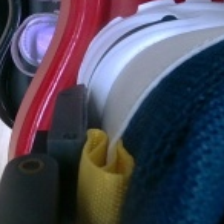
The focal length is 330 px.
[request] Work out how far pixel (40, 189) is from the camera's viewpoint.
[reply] 6.7 centimeters
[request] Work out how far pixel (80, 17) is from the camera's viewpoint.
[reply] 13.0 centimeters
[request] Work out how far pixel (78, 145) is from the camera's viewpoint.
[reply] 8.4 centimeters
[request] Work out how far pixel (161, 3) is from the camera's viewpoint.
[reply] 11.5 centimeters
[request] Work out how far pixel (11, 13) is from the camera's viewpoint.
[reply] 32.2 centimeters
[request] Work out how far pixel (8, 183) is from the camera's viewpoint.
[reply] 6.8 centimeters
